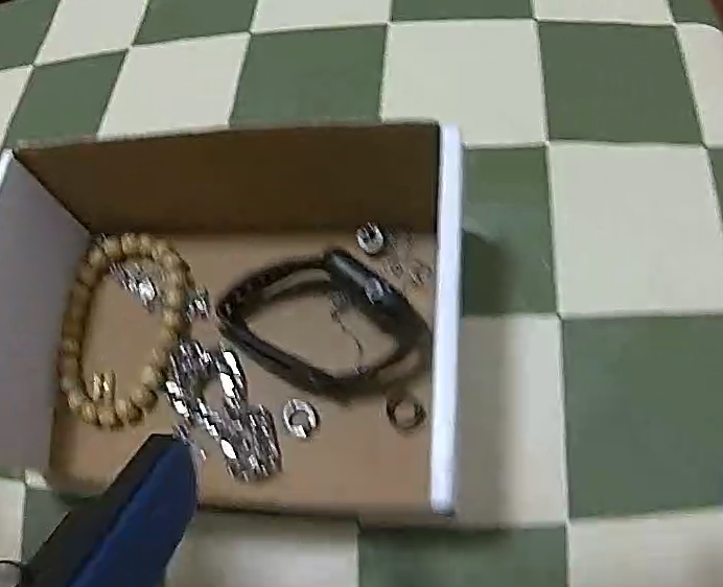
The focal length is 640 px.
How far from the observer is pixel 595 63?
0.946 feet

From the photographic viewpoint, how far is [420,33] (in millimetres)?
311

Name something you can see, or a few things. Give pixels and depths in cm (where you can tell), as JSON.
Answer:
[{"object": "wooden bead bracelet", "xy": [89, 322]}, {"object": "black band", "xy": [316, 326]}, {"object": "open cardboard box", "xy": [447, 299], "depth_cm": 17.9}]

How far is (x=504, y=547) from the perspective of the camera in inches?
8.57

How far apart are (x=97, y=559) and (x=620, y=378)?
204 mm

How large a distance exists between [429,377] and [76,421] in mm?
155

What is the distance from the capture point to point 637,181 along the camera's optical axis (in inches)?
10.28

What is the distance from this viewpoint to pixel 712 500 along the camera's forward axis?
0.21 metres

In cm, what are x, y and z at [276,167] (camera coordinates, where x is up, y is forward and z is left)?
(4.6, 23.3, 3.2)

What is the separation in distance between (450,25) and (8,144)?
262mm

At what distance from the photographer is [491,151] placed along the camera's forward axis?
278 mm

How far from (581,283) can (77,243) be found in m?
0.23

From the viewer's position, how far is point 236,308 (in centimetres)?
25.7

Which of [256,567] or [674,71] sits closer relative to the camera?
[256,567]

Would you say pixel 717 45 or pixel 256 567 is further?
pixel 717 45

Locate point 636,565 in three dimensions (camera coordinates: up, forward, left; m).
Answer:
(-0.102, 0.206, -0.097)

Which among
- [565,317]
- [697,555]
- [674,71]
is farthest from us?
[674,71]

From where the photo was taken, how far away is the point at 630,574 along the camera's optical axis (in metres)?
0.20
